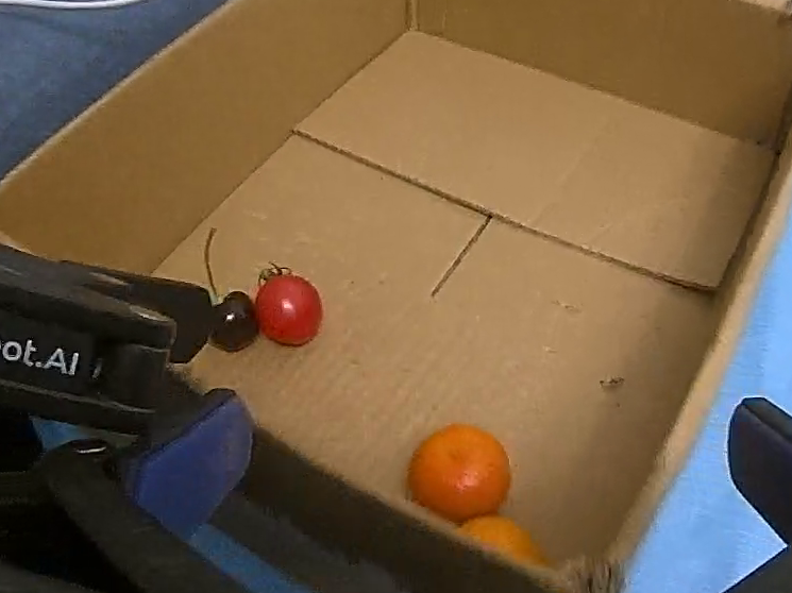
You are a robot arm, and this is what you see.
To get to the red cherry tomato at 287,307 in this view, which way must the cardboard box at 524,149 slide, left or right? left
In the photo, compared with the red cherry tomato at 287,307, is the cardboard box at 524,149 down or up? up
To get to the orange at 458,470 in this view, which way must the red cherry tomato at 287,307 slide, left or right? right
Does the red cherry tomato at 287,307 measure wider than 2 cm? yes
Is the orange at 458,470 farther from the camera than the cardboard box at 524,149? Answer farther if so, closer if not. closer
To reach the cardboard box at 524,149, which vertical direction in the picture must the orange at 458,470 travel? up
